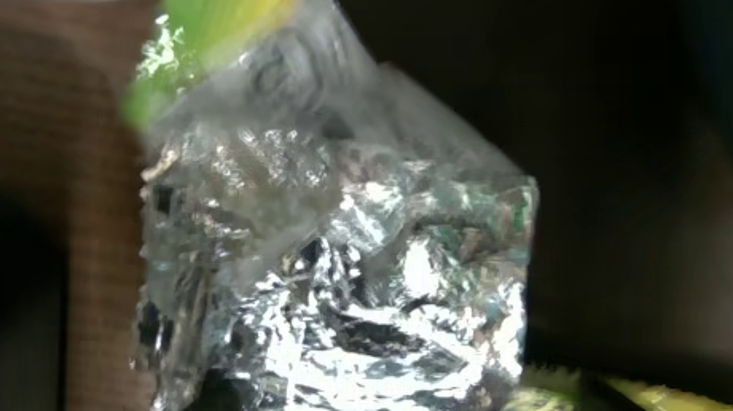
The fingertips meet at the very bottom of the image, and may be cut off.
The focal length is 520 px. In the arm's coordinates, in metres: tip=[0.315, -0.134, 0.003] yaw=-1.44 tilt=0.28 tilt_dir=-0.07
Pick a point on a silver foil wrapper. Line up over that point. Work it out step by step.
Silver foil wrapper: at (341, 209)
Spot straight below the gripper: (402, 403)
Offset right in the picture ≈ -0.010 m
Offset up in the picture ≈ 0.038 m
Picture right, in the arm's axes = (cos(yaw), sin(yaw)) = (cos(-1.44), sin(-1.44)) = (0.130, -0.991)
Picture up, in the arm's axes = (-sin(yaw), cos(yaw)) = (0.991, 0.130)
Move = offset right × picture right + offset up × picture up = -0.010 × (0.130, -0.991) + 0.038 × (0.991, 0.130) = (0.036, 0.015) m
Target = tip + move = (0.315, -0.134) + (0.036, 0.015) = (0.351, -0.119) m
Distance to move = √(0.036² + 0.015²) = 0.039 m
Lined up to begin with (within 0.02 m)? 0.039 ≥ 0.02, so no
